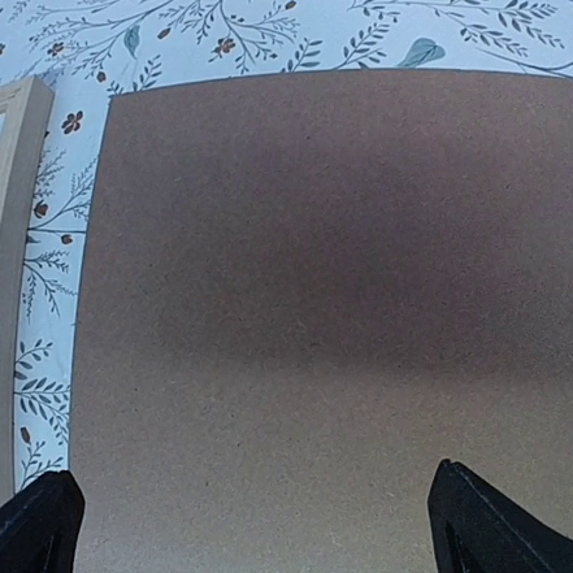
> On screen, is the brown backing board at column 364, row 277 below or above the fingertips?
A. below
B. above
B
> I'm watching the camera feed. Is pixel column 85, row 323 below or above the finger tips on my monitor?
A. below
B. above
B
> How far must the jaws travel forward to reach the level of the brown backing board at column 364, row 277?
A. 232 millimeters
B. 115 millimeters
B
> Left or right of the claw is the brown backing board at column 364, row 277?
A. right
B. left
A
